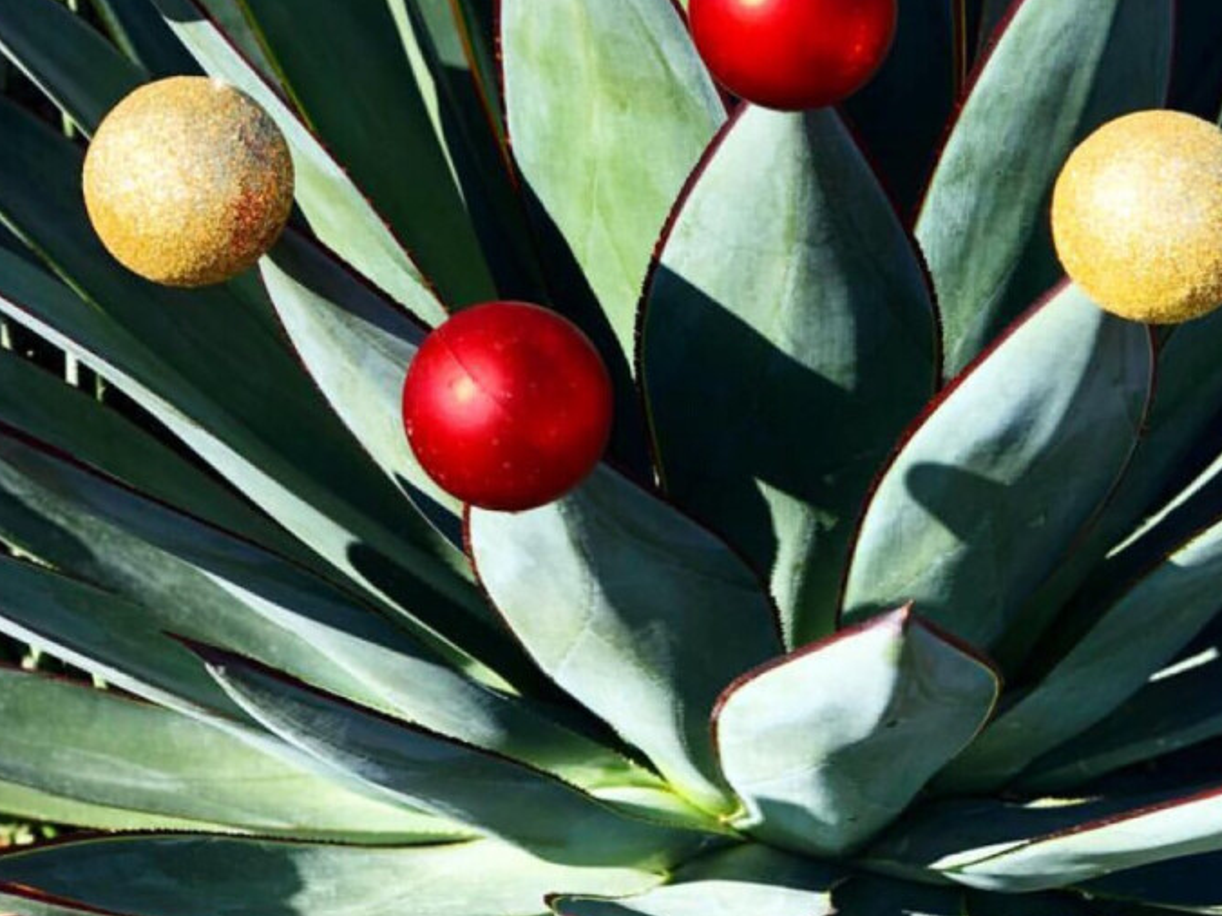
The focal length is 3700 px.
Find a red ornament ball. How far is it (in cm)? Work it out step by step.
Position in the image: (507, 406)
Endpoints: (437, 330), (580, 478)
Apparent span = sqrt((580 - 437)**2 + (478 - 330)**2) = 206 px
Physical span ~ 5.7 cm
Distance from the camera = focal length * physical span / apparent span = 3700 * 5.7 / 206 = 102.4 cm
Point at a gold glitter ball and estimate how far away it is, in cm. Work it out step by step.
Position in the image: (189, 181)
Endpoints: (87, 147), (285, 214)
Apparent span = sqrt((285 - 87)**2 + (214 - 147)**2) = 209 px
Physical span ~ 6.1 cm
Distance from the camera = focal length * physical span / apparent span = 3700 * 6.1 / 209 = 108.0 cm
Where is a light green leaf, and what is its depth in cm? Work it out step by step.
Position in the image: (784, 350)
Endpoints: (784, 116), (790, 630)
Apparent span = sqrt((790 - 784)**2 + (630 - 116)**2) = 514 px
Physical span ~ 16.3 cm
Distance from the camera = focal length * physical span / apparent span = 3700 * 16.3 / 514 = 117.3 cm
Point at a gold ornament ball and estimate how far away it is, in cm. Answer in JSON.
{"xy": [1159, 218], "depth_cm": 102.3}
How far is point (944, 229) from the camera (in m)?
1.21
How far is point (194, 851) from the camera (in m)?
1.24
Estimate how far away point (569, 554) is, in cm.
113.2
